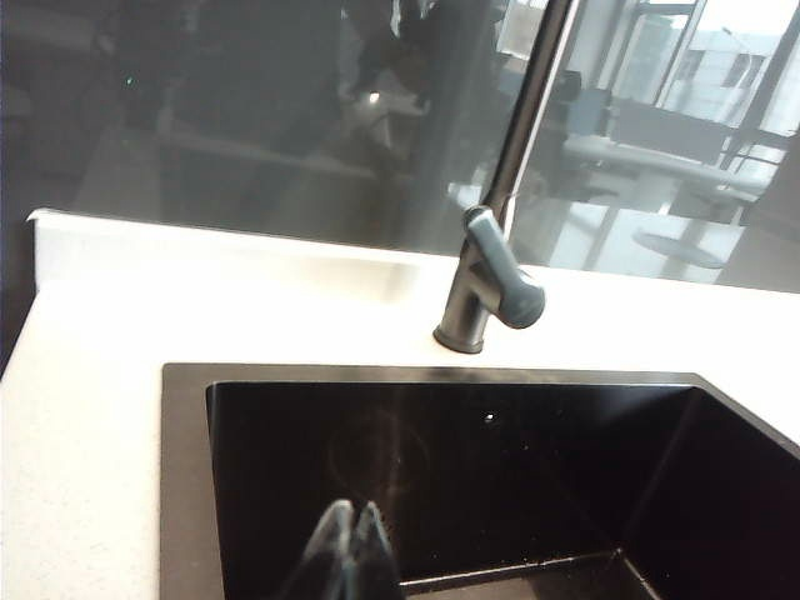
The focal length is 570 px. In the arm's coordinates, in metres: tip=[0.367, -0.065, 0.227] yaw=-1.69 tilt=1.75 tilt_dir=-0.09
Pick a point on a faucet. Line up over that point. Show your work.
Faucet: at (490, 284)
Where the gripper would land: below the picture
Error right in the picture ≈ 0.082 m
Error up in the picture ≈ 0.341 m
Picture right, in the arm's axes = (cos(yaw), sin(yaw)) = (cos(-1.69), sin(-1.69)) = (-0.119, -0.993)
Picture up, in the arm's axes = (-sin(yaw), cos(yaw)) = (0.993, -0.119)
Move = error right * picture right + error up * picture up = 0.082 * (-0.119, -0.993) + 0.341 * (0.993, -0.119) = (0.329, -0.122) m
Target = tip + move = (0.367, -0.065) + (0.329, -0.122) = (0.696, -0.187) m
Length of the move = sqrt(0.329^2 + (-0.122)^2) = 0.351 m
Lined up before the move (within 0.02 m)? 0.351 >= 0.02, so no
